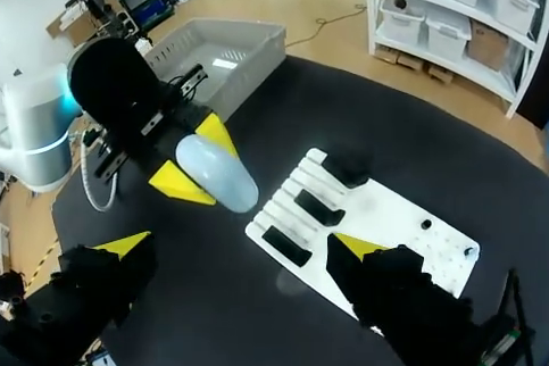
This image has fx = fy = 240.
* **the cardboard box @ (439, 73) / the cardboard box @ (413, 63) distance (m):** 0.20
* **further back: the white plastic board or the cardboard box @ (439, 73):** cardboard box
